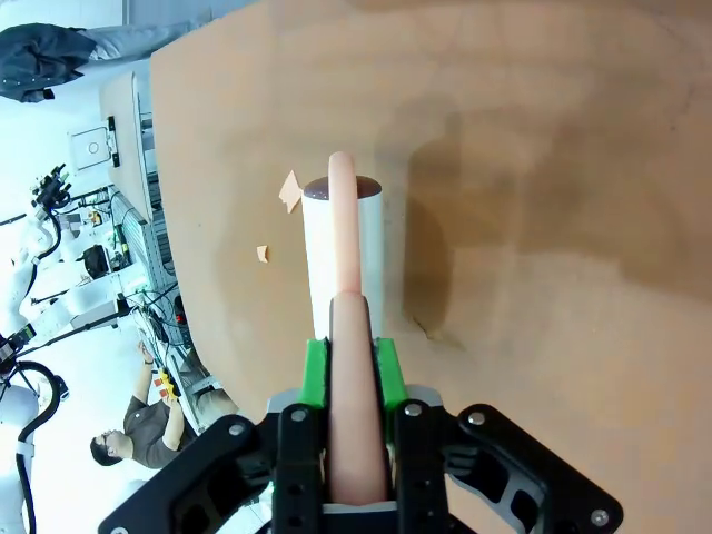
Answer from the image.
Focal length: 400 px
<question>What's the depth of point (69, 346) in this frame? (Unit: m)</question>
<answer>2.952</answer>
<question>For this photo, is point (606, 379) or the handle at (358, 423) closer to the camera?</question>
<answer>handle at (358, 423)</answer>
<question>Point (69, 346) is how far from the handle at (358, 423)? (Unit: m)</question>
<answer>3.888</answer>
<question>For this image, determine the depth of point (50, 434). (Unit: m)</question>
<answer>2.399</answer>
